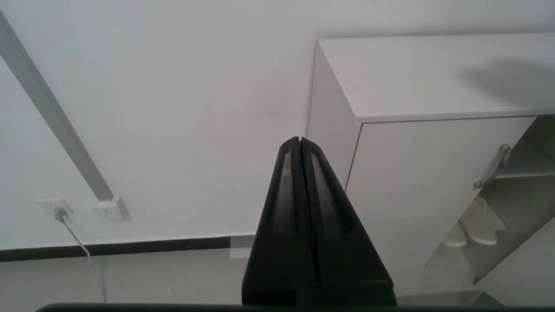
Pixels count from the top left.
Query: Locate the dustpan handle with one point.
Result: No dustpan handle in view, so I can't say.
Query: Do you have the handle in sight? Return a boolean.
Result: true
